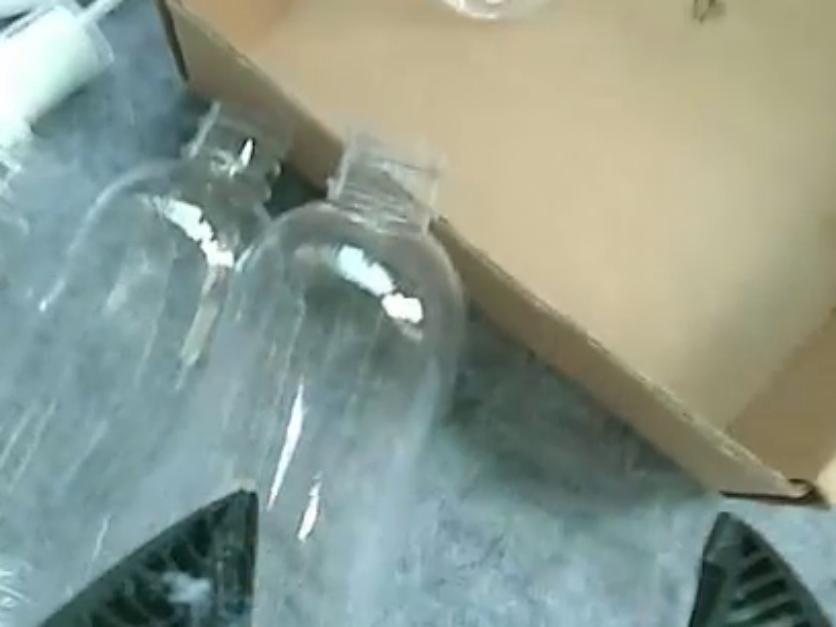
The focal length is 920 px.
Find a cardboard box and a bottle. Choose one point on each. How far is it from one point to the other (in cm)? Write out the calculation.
Cardboard box: at (719, 214), depth ≈ 20.8 cm
Bottle: at (81, 428), depth ≈ 19.8 cm
Difference in the image plane ≈ 14.8 cm
Depth difference = 20.8 − 19.8 = 1.0 cm
Straight-line distance = √(difference in the image plane² + depth difference²) = √(14.8² + 1.0²) = 14.8 cm
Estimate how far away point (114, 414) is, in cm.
19.9
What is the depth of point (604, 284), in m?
0.204
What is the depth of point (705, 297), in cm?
20.4
